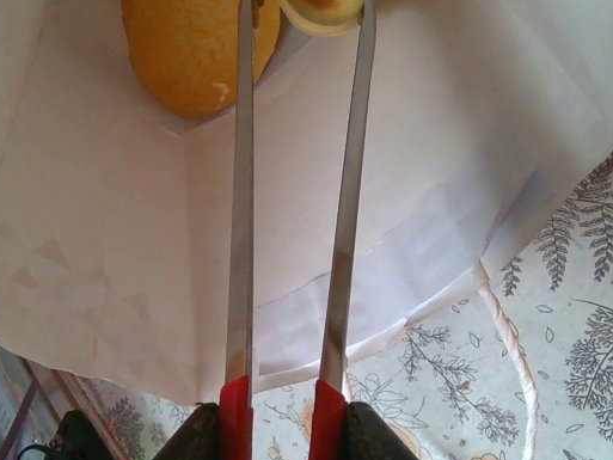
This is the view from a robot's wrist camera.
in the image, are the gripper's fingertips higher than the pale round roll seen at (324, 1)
No

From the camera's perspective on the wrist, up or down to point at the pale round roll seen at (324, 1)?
Up

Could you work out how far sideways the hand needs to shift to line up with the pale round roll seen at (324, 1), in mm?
Right: 16 mm

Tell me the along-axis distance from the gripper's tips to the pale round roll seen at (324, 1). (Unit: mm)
113 mm

